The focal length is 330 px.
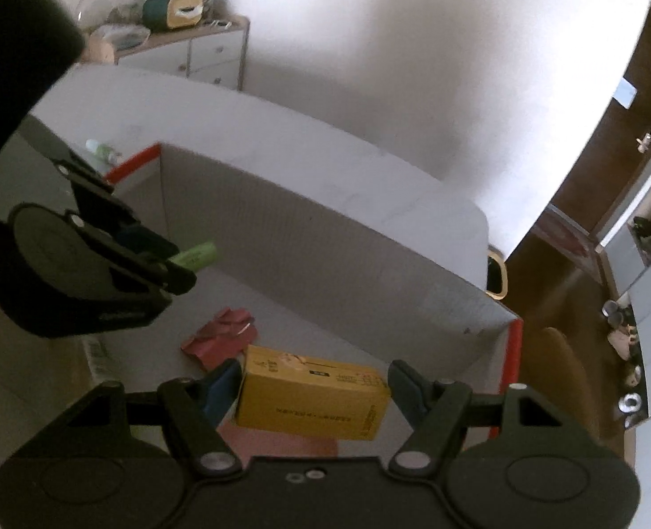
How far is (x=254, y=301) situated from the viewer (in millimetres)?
262

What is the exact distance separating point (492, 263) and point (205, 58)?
1.28 meters

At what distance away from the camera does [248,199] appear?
0.696 ft

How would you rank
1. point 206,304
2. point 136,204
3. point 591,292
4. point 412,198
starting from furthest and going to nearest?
point 591,292, point 412,198, point 206,304, point 136,204

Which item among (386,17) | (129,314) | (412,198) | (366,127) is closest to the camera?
(129,314)

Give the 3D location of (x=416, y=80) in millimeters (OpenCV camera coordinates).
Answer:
(298, -605, 933)

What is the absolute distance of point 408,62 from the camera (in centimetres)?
90.3

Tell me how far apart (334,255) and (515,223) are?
111.0 centimetres

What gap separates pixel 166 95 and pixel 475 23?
87.2 cm

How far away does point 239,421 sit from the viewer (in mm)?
116

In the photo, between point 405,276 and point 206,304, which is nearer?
point 405,276

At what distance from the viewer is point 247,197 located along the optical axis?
212 millimetres

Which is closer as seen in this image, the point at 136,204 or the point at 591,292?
the point at 136,204

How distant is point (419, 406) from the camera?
0.329 feet

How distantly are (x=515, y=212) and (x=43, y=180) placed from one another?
1246 millimetres

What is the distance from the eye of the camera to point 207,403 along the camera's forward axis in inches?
3.69

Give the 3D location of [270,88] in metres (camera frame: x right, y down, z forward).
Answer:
(-0.214, -0.711, 1.183)

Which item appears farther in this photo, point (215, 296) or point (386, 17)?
point (386, 17)

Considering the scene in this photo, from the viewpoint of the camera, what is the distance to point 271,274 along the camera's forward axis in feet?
0.81

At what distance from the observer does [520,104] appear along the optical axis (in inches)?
31.97

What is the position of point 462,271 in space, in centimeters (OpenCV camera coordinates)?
(15.3, 0.6, 34.7)

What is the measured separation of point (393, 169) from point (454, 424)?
42.8 centimetres

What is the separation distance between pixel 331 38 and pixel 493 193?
2.567 ft
